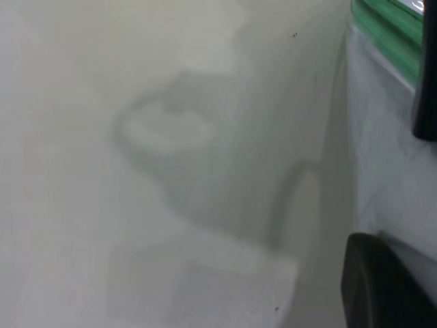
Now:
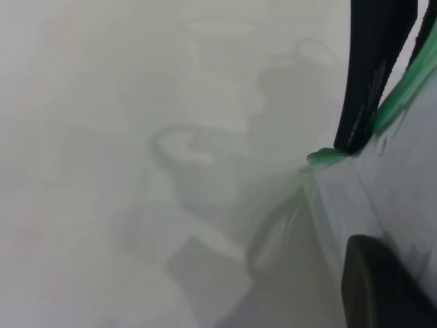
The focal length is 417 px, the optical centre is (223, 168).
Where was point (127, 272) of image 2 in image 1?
[77, 240]
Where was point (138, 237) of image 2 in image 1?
[83, 193]
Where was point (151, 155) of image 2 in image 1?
[78, 83]
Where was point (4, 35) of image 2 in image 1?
out of view
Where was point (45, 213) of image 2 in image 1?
out of view
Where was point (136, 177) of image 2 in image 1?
[65, 117]
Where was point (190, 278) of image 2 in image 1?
[152, 229]
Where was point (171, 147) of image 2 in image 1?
[101, 65]
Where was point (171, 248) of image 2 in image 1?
[124, 198]
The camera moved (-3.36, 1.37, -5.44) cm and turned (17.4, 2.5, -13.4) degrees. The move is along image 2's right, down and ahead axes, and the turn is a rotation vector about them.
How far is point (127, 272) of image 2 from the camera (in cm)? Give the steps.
In image 1: (77, 240)
Lens distortion: small
Without the rotation = (77, 240) rotated by (-17.4, -2.5, 13.4) degrees = (11, 339)
Disparity in x = 11 - 127 = -116 px
Pixels from centre = 11 - 223 = -212 px
Depth = (focal length * move right - pixels from centre * move ahead) / disparity = (417 * (-3.36) - (-212) * (-5.44)) / (-116) = (-1401.12 - 1153.28) / (-116) = -2554.4 / (-116) = 22.0 cm
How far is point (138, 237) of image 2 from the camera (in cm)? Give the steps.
In image 1: (83, 193)
Lens distortion: small
Without the rotation = (83, 193) rotated by (-17.4, -2.5, 13.4) degrees = (36, 288)
Disparity in x = 36 - 138 = -102 px
Pixels from centre = 36 - 223 = -187 px
Depth = (focal length * move right - pixels from centre * move ahead) / disparity = (417 * (-3.36) - (-187) * (-5.44)) / (-102) = (-1401.12 - 1017.28) / (-102) = -2418.4 / (-102) = 23.7 cm
